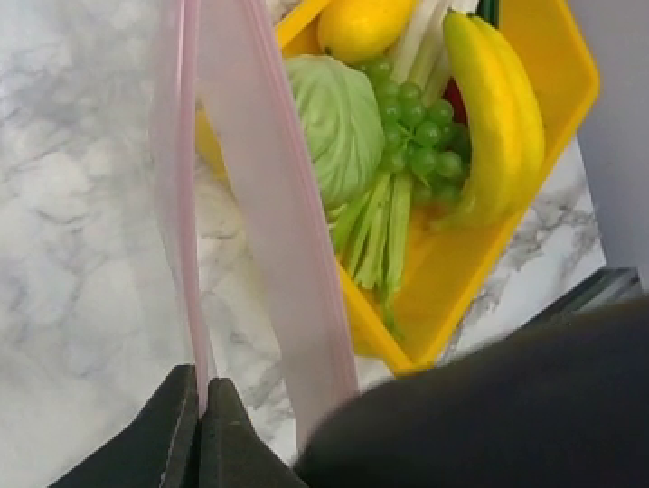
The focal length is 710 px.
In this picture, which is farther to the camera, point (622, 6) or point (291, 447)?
point (622, 6)

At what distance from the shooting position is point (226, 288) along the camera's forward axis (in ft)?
1.553

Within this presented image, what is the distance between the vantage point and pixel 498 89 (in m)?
0.524

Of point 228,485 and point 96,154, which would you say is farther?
point 96,154

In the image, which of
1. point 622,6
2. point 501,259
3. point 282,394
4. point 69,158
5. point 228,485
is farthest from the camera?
point 622,6

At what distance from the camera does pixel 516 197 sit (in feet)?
1.829

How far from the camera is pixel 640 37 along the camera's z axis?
75.6 cm

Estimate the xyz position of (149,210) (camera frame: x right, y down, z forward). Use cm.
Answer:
(-11.1, -2.1, 44.0)

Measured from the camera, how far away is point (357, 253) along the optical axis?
21.19 inches

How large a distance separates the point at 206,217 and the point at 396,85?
0.575 ft

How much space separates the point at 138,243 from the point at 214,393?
32.3cm

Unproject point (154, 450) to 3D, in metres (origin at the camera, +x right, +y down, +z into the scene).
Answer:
(-0.023, 0.029, 0.094)

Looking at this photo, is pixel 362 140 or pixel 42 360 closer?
pixel 42 360

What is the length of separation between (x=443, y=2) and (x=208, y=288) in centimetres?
29.6

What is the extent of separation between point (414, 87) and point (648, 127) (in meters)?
0.354

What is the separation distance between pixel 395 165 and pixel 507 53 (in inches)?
4.51

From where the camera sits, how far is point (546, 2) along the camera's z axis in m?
0.662

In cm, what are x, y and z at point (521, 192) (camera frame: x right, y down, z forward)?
(14.6, -3.7, 56.2)

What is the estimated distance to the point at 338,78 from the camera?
1.460 feet

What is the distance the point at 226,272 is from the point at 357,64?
176mm

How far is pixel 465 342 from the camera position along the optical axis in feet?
2.117

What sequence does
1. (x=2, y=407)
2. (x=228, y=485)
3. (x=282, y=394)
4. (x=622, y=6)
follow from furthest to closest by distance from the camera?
(x=622, y=6) > (x=282, y=394) > (x=2, y=407) > (x=228, y=485)

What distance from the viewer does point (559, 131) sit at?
2.163 feet
